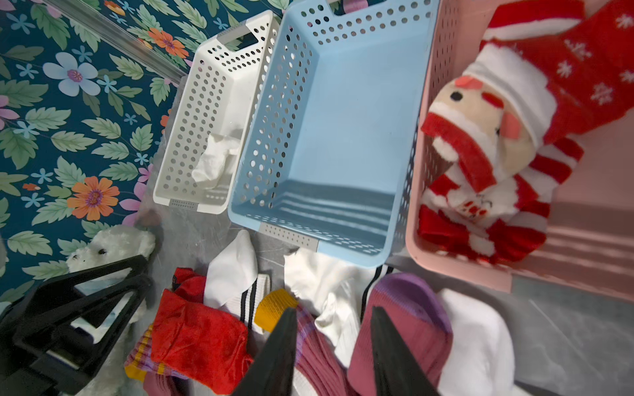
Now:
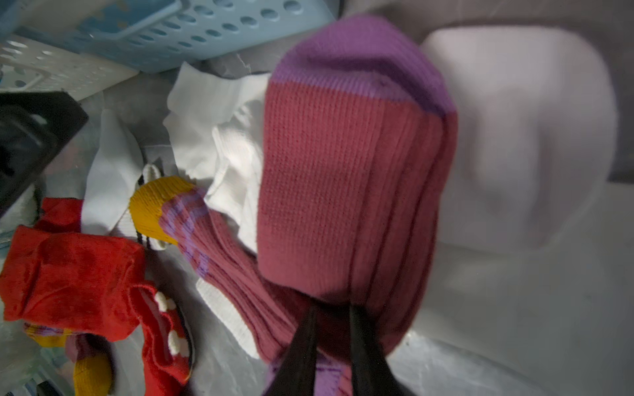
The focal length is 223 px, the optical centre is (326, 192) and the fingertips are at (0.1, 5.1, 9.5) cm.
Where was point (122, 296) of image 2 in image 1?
[235, 363]
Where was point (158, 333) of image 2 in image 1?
out of view
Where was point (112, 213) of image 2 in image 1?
[226, 294]
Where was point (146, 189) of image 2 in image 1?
[270, 299]
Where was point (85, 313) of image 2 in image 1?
[199, 366]
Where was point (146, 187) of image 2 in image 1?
[269, 297]
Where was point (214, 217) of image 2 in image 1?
[319, 335]
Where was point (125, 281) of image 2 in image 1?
[239, 353]
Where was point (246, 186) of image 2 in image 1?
[343, 327]
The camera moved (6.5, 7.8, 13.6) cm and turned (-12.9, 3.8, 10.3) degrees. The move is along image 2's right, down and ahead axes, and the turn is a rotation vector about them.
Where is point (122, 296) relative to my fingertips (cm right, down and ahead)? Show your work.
Match in image 1: (235, 363)
Lens distortion: small
With the camera's turn undone = (235, 363) rotated by (12.9, -3.8, -10.3) degrees = (256, 309)
Shift in x = 256 - 122 = 134 px
Pixels from centre = 256 - 326 = -70 px
Depth = (focal length * move right - pixels from centre * move ahead) / shift = (223 * 6.5 - (-70) * 13.6) / 134 = (1449.5 - (-952)) / 134 = 2401.5 / 134 = 17.9 cm
Right of the camera ~ -16.5 cm
Down from the camera ~ 7.8 cm
Offset = (right, down, depth) - fingertips = (-16.5, 7.8, 17.9) - (0.1, 5.1, 9.5) = (-16.6, 2.7, 8.4) cm
Would closing now pinch that exact spot? no
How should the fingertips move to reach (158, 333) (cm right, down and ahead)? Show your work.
Match in image 1: out of view, so can't triangulate
Depth by eye ~ 17.3 cm
Right of the camera ~ -13.2 cm
Down from the camera ~ 10.3 cm
Offset = (right, down, depth) - fingertips = (-13.2, 10.3, 17.3) - (0.1, 5.1, 9.5) = (-13.3, 5.2, 7.8) cm
Would closing now pinch that exact spot? no
